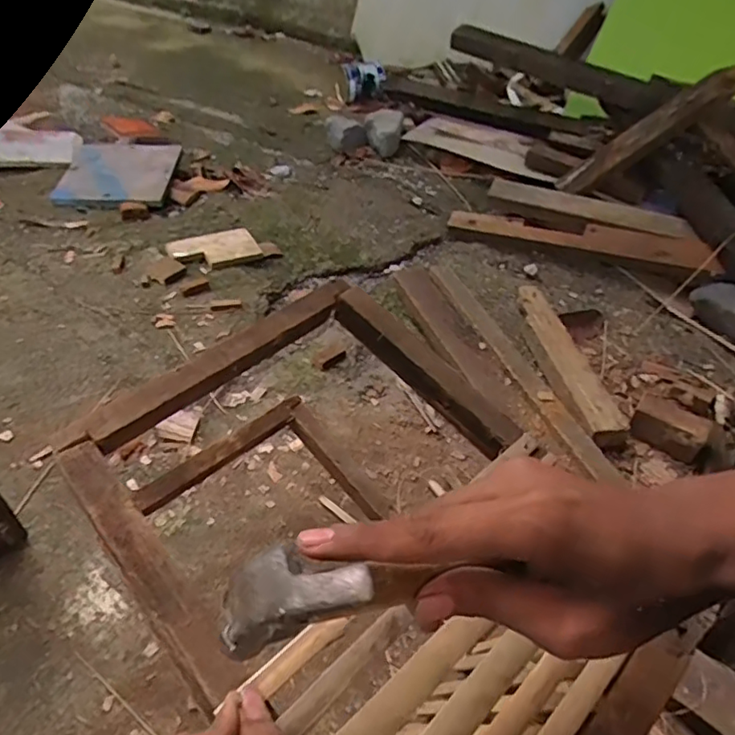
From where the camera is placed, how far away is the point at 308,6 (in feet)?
6.71

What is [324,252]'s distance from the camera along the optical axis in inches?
47.41

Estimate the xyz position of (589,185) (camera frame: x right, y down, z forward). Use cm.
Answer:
(47.8, -39.2, 127.9)

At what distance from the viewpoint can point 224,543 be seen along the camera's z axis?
0.72 metres

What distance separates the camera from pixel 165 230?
1.23m

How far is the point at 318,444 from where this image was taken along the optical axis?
0.67m

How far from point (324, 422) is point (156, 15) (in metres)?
2.05

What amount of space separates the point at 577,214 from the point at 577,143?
21.9cm

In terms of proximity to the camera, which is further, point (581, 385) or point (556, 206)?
point (556, 206)

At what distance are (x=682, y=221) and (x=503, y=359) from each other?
58.2cm

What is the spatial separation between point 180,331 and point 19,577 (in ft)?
1.49

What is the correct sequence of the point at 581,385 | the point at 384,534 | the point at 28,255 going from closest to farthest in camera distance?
the point at 384,534, the point at 581,385, the point at 28,255

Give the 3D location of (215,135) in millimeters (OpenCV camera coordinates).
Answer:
(-398, -607, 1522)

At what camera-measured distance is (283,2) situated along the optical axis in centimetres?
203.5

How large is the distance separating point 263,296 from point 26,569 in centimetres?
59.8

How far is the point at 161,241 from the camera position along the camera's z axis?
3.877ft

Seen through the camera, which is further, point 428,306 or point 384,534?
point 428,306

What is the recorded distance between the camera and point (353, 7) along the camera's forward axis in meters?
1.94

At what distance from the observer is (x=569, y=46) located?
4.896 ft

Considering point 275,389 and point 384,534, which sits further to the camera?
point 275,389

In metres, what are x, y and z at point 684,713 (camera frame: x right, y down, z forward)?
(0.318, 0.348, 0.595)

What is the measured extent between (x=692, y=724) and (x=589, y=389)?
1.442ft

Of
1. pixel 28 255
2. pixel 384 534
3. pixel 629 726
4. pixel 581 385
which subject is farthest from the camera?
pixel 28 255
